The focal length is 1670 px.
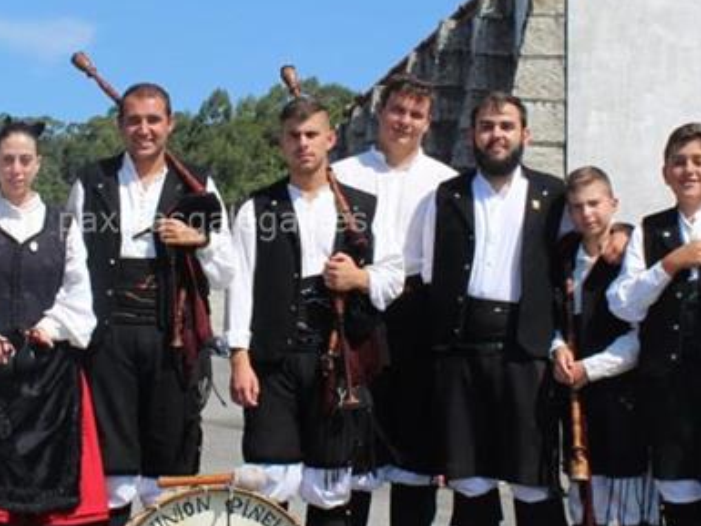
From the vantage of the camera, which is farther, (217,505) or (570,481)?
(570,481)

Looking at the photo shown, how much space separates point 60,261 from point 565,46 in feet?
50.5

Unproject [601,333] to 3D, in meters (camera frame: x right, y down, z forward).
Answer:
(1.00, 0.28, 6.82)

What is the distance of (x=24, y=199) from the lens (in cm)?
662

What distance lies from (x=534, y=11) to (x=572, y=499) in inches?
578

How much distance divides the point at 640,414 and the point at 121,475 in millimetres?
2061

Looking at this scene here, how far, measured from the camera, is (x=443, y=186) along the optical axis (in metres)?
6.90

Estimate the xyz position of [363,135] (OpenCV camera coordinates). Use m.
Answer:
(0.19, -2.02, 26.55)

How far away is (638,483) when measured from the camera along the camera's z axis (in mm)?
6729

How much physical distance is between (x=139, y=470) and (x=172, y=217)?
1034 mm

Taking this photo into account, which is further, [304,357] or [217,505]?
[304,357]

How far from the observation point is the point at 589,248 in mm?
6900

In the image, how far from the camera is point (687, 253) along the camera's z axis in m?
6.39

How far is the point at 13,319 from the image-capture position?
6441mm

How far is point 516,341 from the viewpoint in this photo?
670 centimetres

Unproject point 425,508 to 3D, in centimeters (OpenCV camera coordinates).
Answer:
(30, 101, 693)

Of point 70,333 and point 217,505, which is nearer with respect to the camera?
point 217,505

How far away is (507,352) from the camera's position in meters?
6.70

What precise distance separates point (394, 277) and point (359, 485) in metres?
0.86

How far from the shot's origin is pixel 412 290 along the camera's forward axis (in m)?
6.98

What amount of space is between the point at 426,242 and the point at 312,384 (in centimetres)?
83
